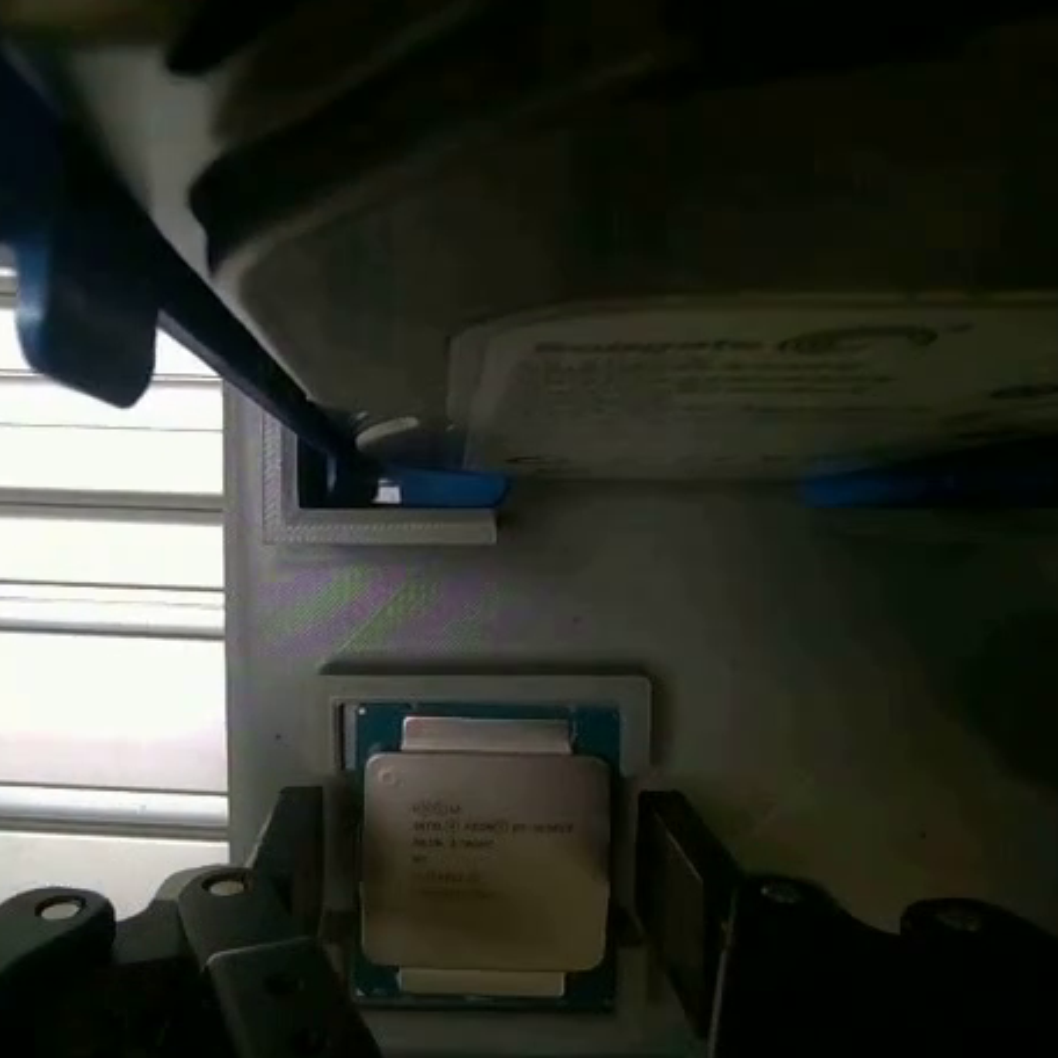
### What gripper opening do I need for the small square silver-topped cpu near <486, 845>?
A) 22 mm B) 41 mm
B) 41 mm

